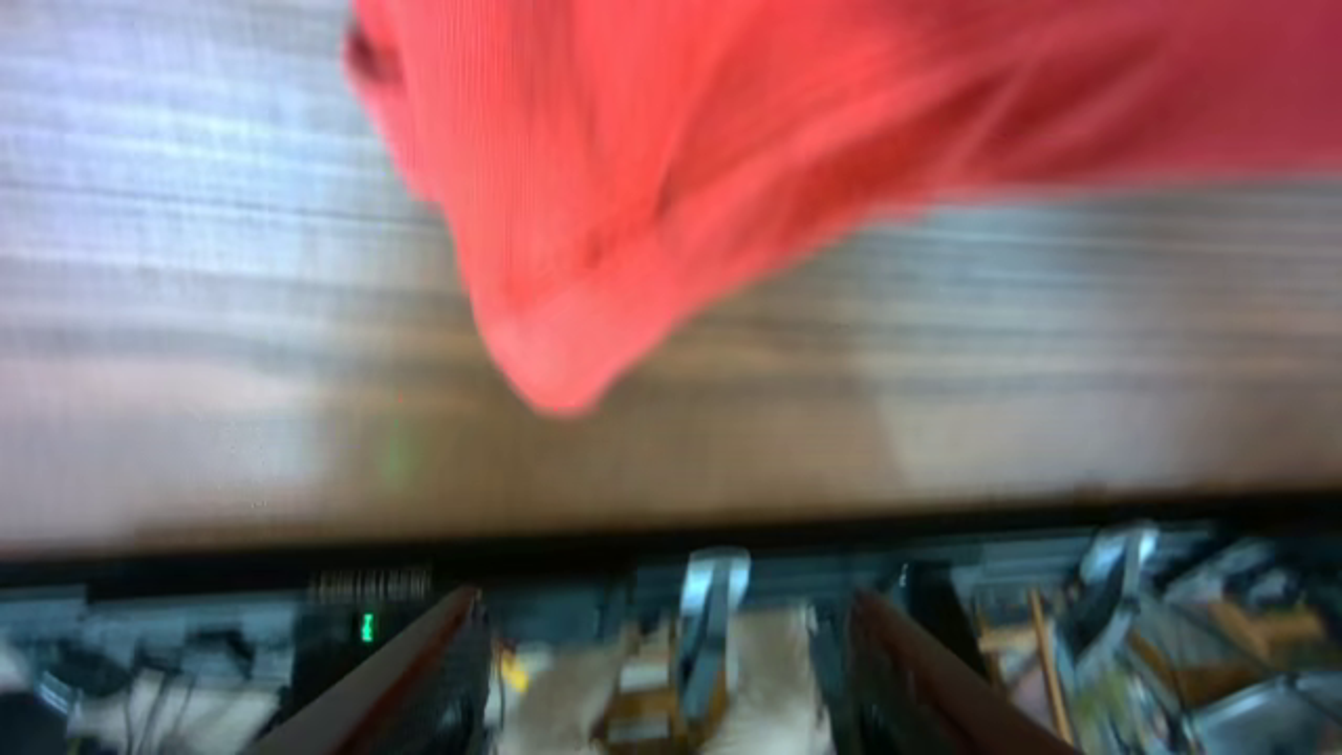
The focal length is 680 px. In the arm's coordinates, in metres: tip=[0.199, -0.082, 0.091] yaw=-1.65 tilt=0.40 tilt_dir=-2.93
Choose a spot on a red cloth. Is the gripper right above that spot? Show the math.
Red cloth: at (644, 143)
Where the gripper would land: (619, 209)
Gap right in the image ≈ 0.007 m
Gap up in the image ≈ 0.016 m
Image right, in the arm's axes = (cos(yaw), sin(yaw)) = (cos(-1.65), sin(-1.65)) = (-0.079, -0.997)
Image up, in the arm's axes = (-sin(yaw), cos(yaw)) = (0.997, -0.079)
Move = gap right × image right + gap up × image up = 0.007 × (-0.079, -0.997) + 0.016 × (0.997, -0.079) = (0.015, -0.008) m
New position = tip + move = (0.199, -0.082) + (0.015, -0.008) = (0.214, -0.090) m
Length of the move = √(0.015² + (-0.008)²) = 0.017 m
Lined up (within 0.02 m)? 0.017 < 0.02, so yes
